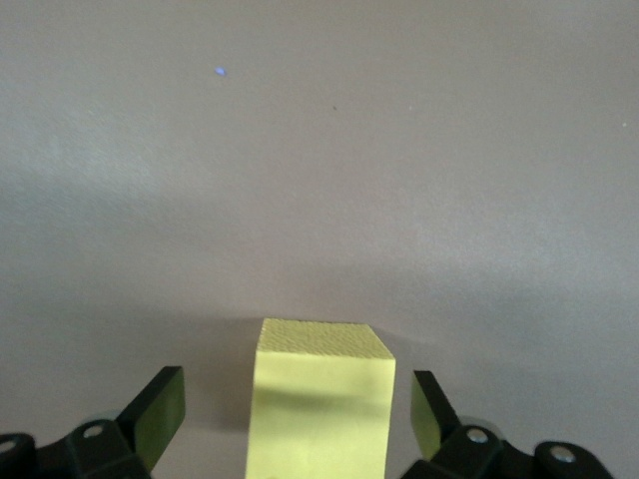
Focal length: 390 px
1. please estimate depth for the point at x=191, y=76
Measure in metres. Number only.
0.211
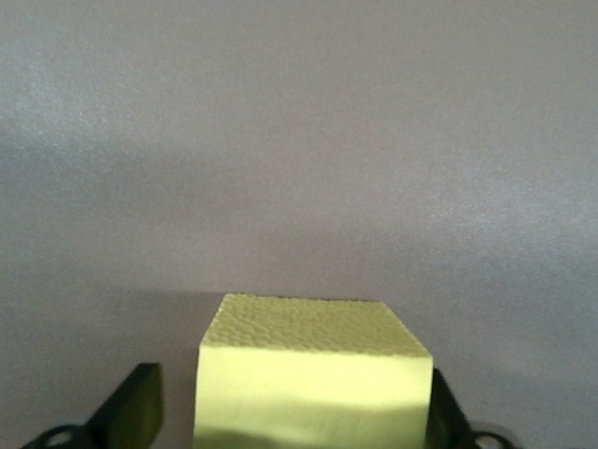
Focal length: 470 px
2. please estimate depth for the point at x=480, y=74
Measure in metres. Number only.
0.174
